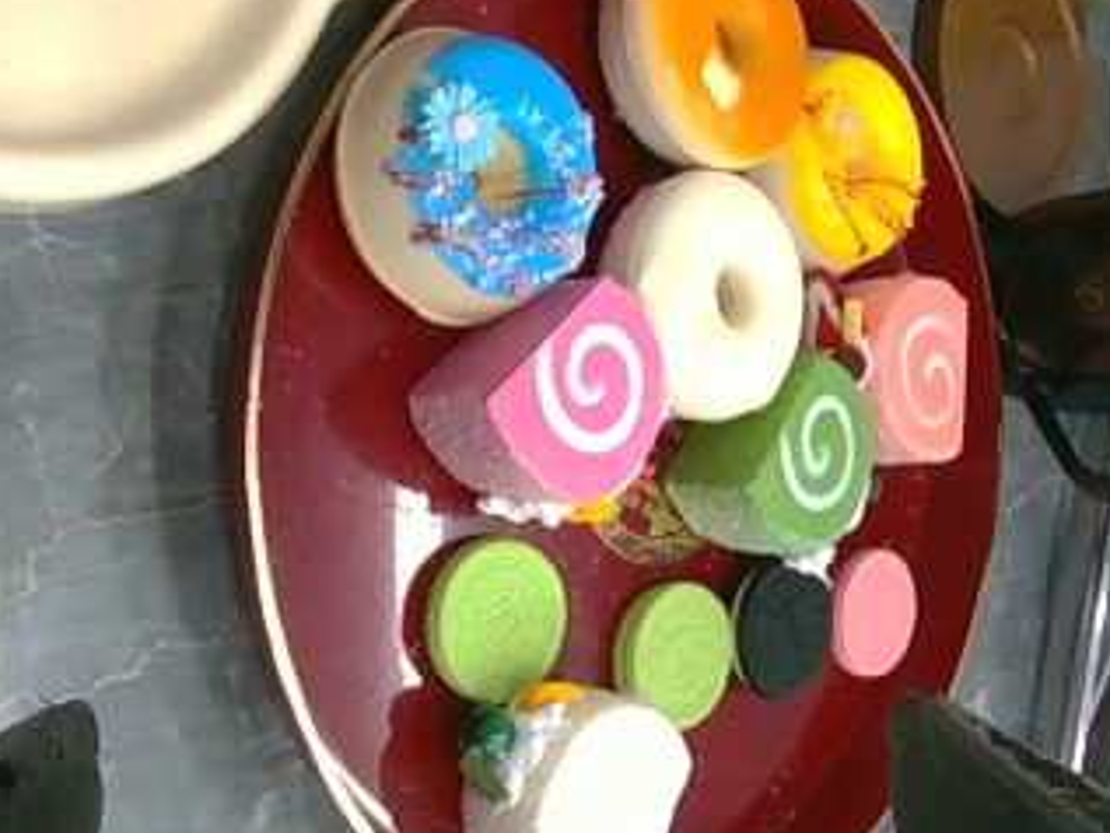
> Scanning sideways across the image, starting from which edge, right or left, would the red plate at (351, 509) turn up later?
Right
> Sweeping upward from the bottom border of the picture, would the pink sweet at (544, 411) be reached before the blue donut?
Yes
